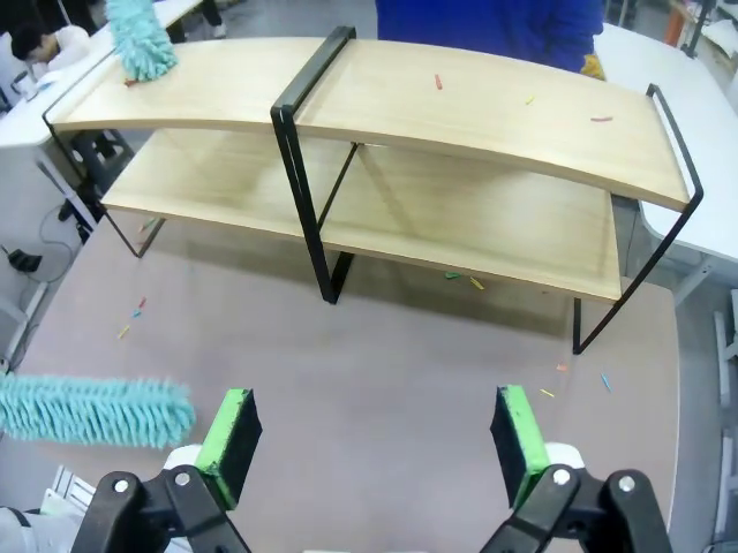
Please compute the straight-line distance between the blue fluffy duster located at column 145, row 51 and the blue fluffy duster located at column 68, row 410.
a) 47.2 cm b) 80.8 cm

a

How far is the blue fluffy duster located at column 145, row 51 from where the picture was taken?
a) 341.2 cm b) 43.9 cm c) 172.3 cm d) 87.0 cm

b

